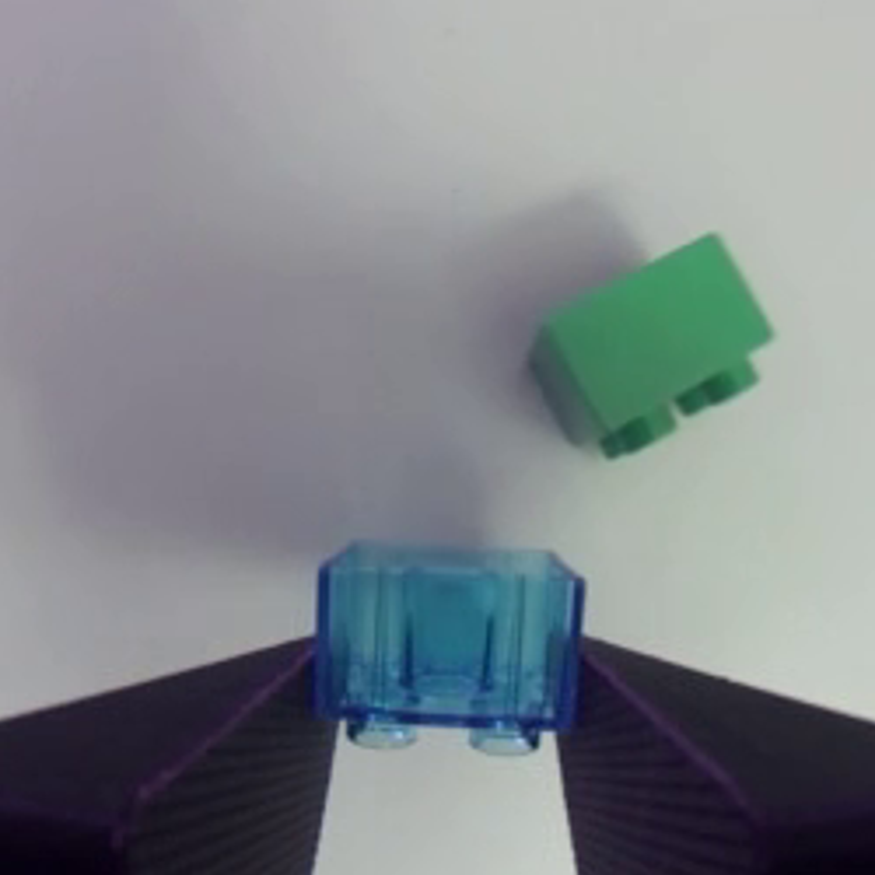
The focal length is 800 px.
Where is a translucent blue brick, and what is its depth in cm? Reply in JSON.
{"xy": [456, 642], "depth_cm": 9.0}
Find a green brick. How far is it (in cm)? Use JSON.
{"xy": [659, 344], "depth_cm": 11.3}
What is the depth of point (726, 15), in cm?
15.2
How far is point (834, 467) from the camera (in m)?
0.143
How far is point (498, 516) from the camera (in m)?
0.143
